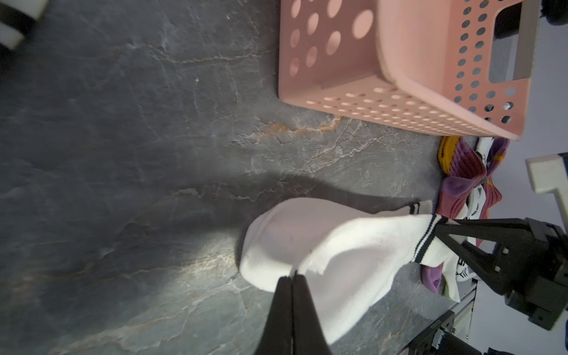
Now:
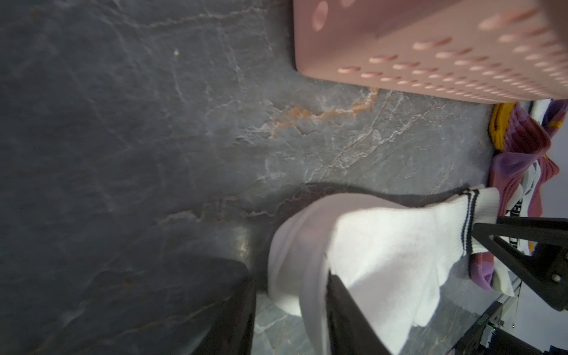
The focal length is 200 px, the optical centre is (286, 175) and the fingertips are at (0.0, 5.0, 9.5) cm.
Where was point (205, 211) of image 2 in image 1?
[204, 190]
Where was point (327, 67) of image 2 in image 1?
[298, 99]
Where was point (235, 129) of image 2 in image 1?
[231, 134]
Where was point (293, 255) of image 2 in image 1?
[262, 242]
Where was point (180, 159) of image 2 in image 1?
[191, 151]
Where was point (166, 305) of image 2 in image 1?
[170, 256]
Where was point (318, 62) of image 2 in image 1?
[292, 95]
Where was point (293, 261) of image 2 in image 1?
[261, 246]
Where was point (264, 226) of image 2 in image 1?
[246, 208]
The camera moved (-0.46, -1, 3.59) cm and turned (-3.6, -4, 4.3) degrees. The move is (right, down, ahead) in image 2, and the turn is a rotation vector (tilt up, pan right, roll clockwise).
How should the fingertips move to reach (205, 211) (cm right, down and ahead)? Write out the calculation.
Same point in image 1: (204, 190)
Lens distortion: small
Corrected for the turn = (204, 190) rotated by (3.6, 4, -4.3) degrees = (221, 183)
Parallax in y = 183 − 211 = -28 px
Pixels from centre = 183 − 175 = 8 px
Depth = (focal length × move down − pixels from centre × move ahead) / parallax = (200 × (-1) − 8 × 3.59) / (-28) = (-200 − 28.72) / (-28) = -228.72 / (-28) = 8.2 cm
Right of the camera = (x − centre x) × depth / focal length = (205 − 286) × 8.2 / 200 = -3.3 cm
Down from the camera = (y − centre y) × depth / focal length = (211 − 175) × 8.2 / 200 = 1.5 cm
Offset = (right, down, depth) − fingertips = (-3.3, 1.5, 8.2) − (0.0, 5.0, 9.5) = (-3.3, -3.5, -1.3) cm
Between the fingers? no
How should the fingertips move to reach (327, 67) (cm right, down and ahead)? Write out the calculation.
Same point in image 1: (298, 99)
Lens distortion: small
Corrected for the turn = (298, 99) rotated by (3.6, 4, -4.3) degrees = (306, 83)
Parallax in x = 306 − 327 = -21 px
Pixels from centre = 306 − 286 = 20 px
Depth = (focal length × move right − pixels from centre × move ahead) / parallax = (200 × (-0.46) − 20 × 3.59) / (-21) = (-92 − 71.8) / (-21) = -163.8 / (-21) = 7.8 cm
Right of the camera ≈ 1.6 cm
Down from the camera ≈ -3.9 cm
Offset = (right, down, depth) − fingertips = (1.6, -3.9, 7.8) − (0.0, 5.0, 9.5) = (1.6, -8.9, -1.7) cm
Between the fingers? no
